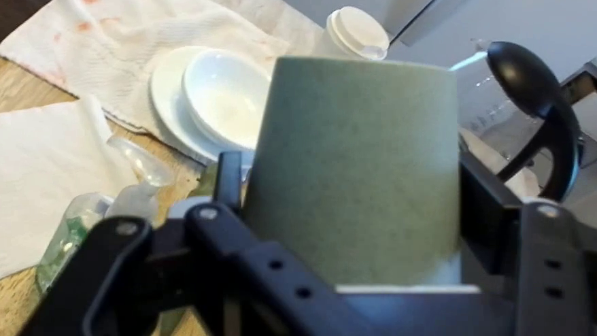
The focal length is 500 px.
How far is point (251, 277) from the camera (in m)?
0.091
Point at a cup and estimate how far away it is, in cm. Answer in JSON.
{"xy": [351, 200], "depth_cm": 12.7}
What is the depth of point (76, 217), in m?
0.319
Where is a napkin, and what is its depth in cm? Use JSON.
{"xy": [9, 162], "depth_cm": 42.3}
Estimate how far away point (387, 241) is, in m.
0.126
